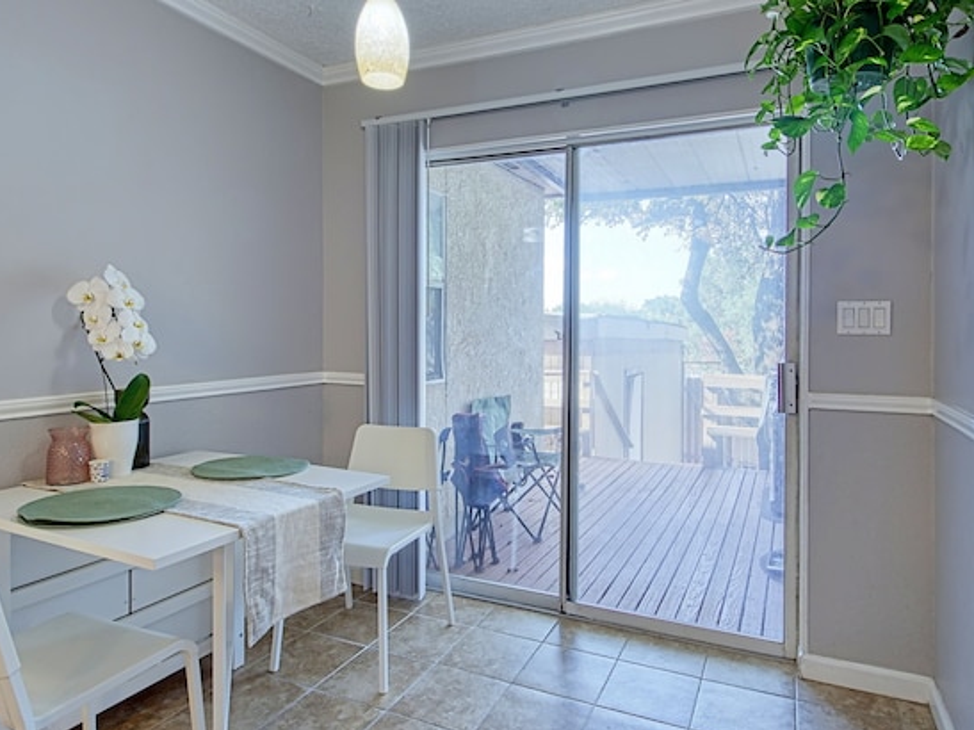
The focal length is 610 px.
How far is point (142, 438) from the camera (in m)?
2.086
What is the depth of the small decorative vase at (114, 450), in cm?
192.3
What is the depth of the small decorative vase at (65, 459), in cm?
185.3
